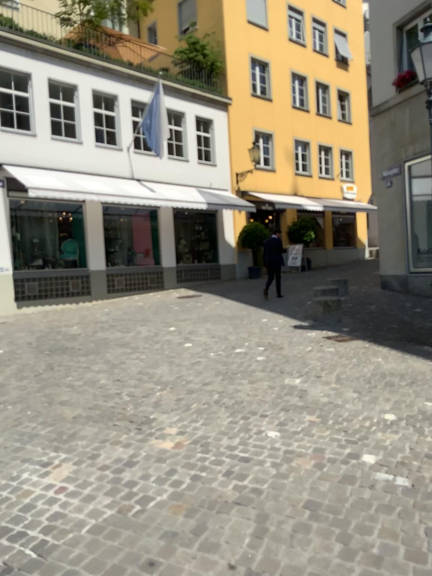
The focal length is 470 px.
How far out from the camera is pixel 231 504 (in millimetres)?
2631

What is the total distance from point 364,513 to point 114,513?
1.35 meters

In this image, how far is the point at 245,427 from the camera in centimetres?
365

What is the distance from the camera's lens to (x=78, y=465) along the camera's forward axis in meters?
3.16

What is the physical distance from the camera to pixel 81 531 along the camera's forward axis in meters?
2.47

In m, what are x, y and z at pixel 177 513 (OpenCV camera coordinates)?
(-0.21, 1.24, 2.57)

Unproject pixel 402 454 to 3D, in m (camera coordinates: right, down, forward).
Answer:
(1.22, 1.10, 3.10)

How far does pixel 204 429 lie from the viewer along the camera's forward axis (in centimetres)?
367

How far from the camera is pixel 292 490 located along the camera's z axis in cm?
274

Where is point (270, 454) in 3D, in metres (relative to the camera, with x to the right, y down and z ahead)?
(0.36, 1.14, 3.19)

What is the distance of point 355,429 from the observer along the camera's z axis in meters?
3.50

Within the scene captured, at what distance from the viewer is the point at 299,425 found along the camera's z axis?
3633mm

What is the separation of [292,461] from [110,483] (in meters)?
1.17

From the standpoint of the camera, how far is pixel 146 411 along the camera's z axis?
13.5ft
